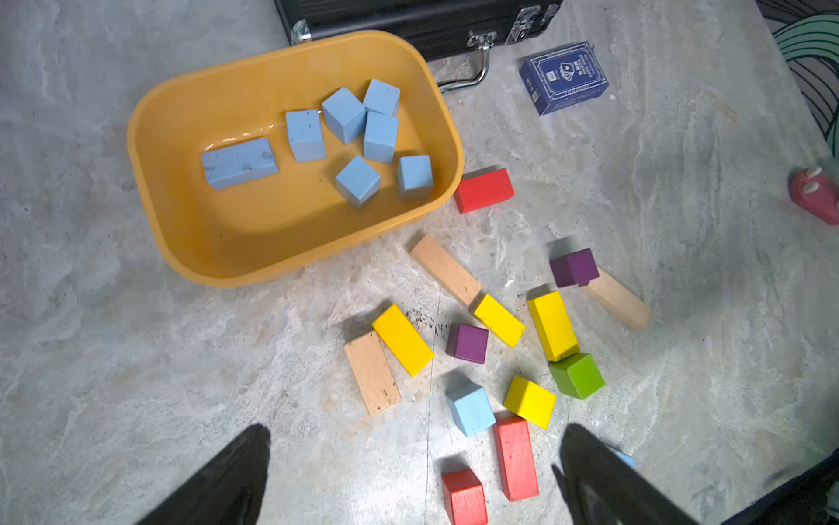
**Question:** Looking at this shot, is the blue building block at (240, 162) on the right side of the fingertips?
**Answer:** nope

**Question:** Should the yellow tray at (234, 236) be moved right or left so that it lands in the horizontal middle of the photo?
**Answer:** right

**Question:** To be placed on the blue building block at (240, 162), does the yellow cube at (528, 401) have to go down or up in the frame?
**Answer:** up

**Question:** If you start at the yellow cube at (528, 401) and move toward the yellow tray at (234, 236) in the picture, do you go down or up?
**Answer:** up

